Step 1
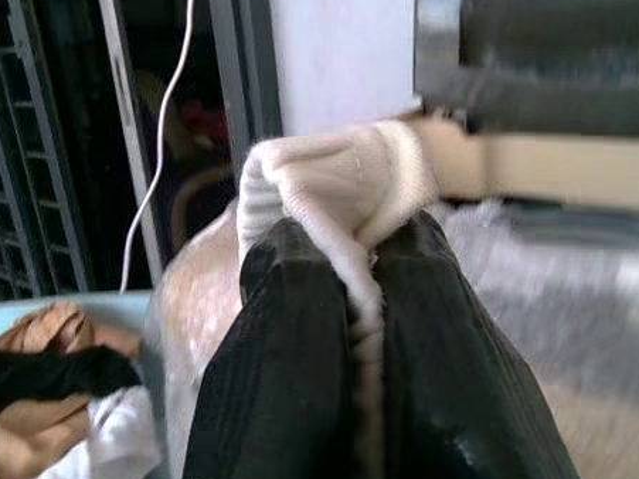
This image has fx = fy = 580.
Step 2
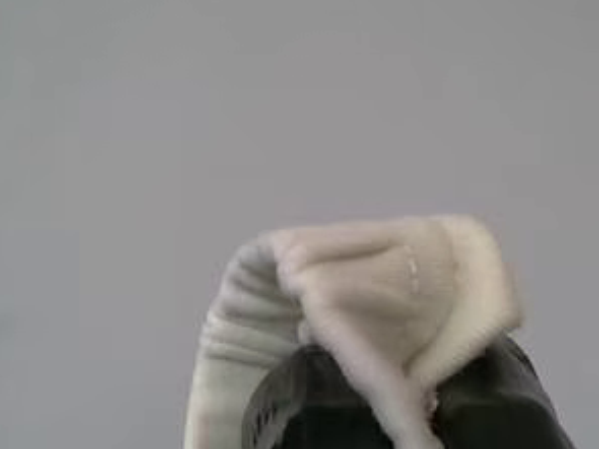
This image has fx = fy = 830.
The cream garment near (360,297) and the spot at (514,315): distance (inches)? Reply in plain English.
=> Estimated: 0.7 inches.
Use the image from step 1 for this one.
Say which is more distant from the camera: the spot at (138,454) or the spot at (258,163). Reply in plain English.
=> The farther one is the spot at (138,454).
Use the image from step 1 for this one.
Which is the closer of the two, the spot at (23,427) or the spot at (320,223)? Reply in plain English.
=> It's the spot at (320,223).
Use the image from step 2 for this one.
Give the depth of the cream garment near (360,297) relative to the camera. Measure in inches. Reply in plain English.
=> I'd say 3.2 inches.
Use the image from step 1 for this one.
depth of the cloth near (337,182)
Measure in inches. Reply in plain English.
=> It's 3.3 inches away.
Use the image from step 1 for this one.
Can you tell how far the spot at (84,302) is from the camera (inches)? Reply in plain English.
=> Approximately 30.7 inches.
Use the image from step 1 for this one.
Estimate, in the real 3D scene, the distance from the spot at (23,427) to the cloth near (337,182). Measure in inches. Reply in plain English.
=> They're about 24.8 inches apart.
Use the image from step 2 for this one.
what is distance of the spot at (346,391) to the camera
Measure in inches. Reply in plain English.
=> Somewhere near 2.8 inches.
